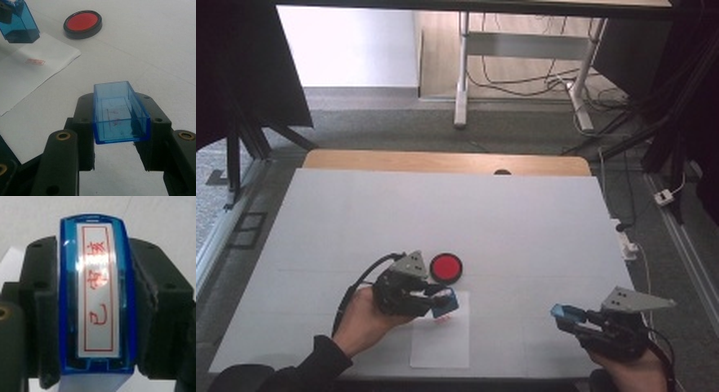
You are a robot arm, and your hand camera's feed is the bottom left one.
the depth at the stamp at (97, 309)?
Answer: 8.6cm.
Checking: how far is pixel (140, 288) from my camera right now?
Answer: 9.3cm.
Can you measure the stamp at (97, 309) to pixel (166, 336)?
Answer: 2.0cm.
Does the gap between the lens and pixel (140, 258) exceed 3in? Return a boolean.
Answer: True
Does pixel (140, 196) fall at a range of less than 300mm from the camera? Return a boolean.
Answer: True
